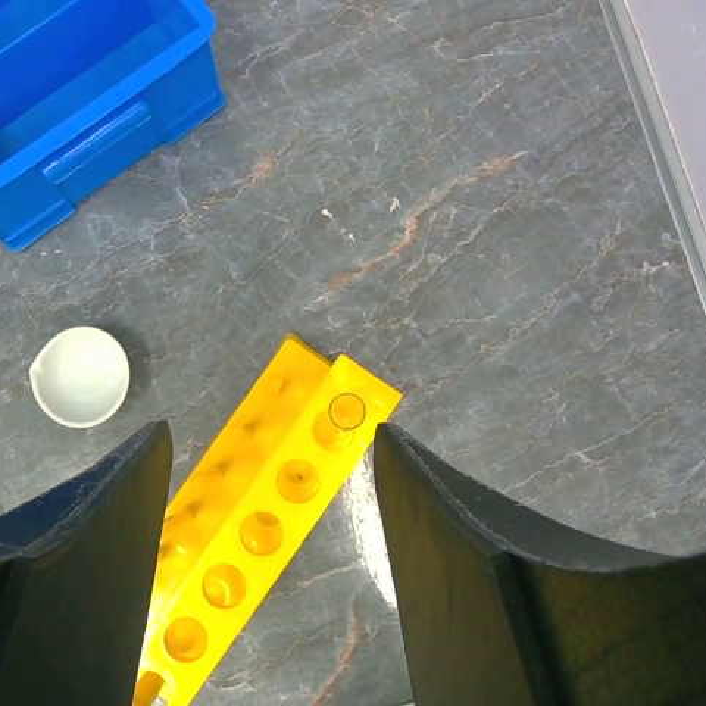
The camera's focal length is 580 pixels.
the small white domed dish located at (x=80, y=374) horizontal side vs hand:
Left
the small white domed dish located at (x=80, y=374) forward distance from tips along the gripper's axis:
0.157 m
